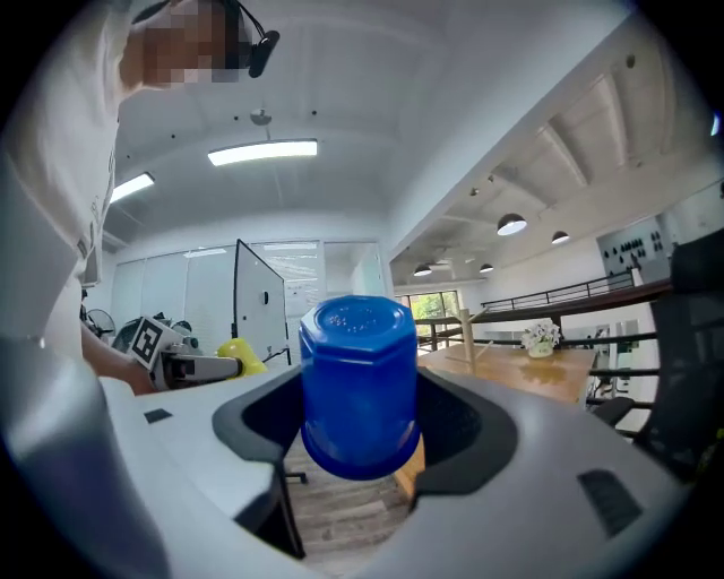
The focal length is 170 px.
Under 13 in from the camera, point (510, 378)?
Nope
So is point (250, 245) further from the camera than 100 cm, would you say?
Yep
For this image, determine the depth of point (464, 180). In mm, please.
Point (464, 180) is at a depth of 1258 mm.
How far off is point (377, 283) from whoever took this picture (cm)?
Looking through the camera, point (377, 283) is about 283.2 cm away.
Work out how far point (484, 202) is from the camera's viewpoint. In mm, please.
The camera is separated from point (484, 202) by 3728 mm.
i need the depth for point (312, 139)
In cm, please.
The z-distance from the camera to point (312, 139) is 140.8 cm.
